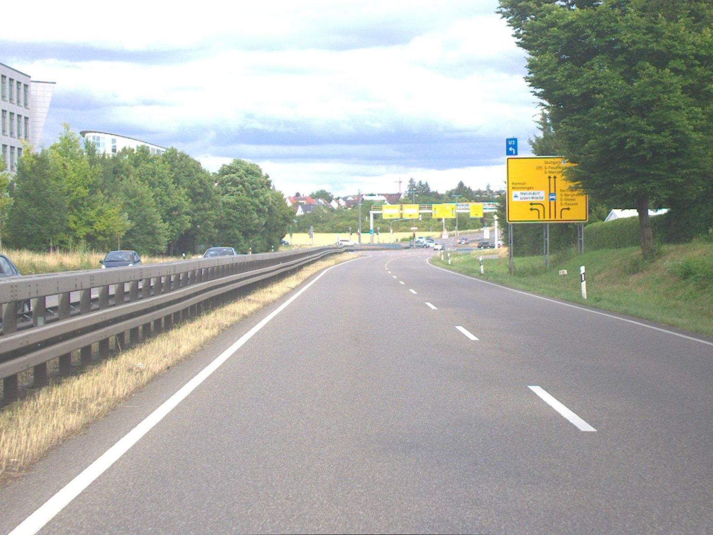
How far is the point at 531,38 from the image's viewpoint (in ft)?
185

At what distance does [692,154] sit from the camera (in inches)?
2059

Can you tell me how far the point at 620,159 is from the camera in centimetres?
5301

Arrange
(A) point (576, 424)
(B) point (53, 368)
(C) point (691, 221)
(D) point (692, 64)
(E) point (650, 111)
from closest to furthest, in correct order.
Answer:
(A) point (576, 424)
(B) point (53, 368)
(D) point (692, 64)
(E) point (650, 111)
(C) point (691, 221)

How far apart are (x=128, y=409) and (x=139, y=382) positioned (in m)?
1.98

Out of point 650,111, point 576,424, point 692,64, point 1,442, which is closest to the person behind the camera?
point 1,442

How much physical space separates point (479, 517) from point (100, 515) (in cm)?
213

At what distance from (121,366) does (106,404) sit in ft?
12.7

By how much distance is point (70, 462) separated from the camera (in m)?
10.5

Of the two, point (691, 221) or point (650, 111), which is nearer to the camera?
point (650, 111)

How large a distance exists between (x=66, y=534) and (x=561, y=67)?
151ft

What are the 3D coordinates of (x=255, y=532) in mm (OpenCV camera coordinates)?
(-529, 1380, 8015)

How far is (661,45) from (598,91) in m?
2.65

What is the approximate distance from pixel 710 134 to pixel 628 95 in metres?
2.95

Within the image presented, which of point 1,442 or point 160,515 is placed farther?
point 1,442

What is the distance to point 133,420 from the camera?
13088mm

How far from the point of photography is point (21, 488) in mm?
9462

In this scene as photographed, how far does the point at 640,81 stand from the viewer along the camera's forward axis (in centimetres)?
5285

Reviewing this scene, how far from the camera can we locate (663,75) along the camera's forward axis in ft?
163

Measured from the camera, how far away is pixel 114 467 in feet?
34.1

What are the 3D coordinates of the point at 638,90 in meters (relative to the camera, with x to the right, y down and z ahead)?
(9.36, -5.83, 50.66)

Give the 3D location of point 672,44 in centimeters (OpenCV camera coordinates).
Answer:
(1035, -726, 5005)

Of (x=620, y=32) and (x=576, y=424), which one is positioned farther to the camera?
(x=620, y=32)
